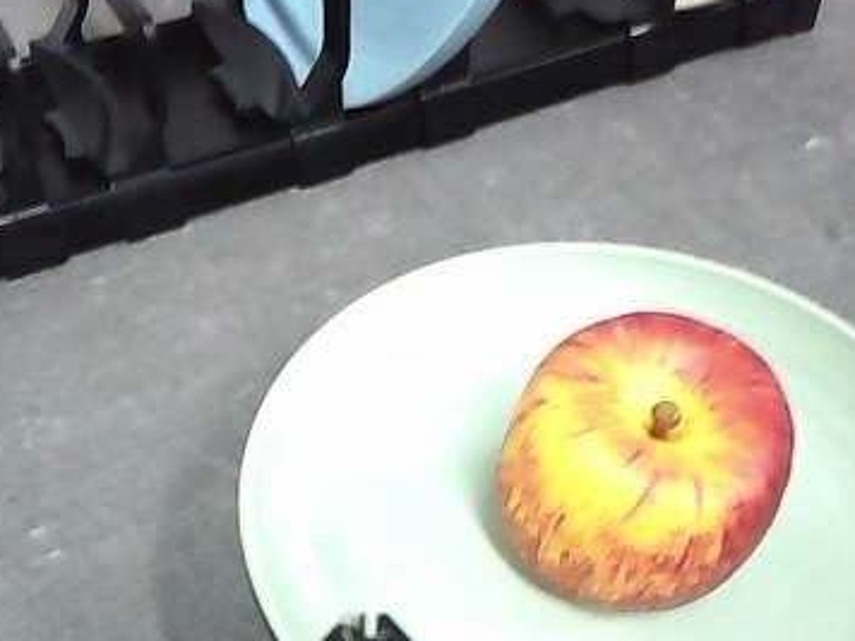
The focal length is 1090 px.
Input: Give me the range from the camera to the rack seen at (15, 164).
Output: 40.8 cm
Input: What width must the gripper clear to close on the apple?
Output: 6.4 cm
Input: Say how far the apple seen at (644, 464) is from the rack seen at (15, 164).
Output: 27.2 cm
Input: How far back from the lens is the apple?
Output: 25.0 cm
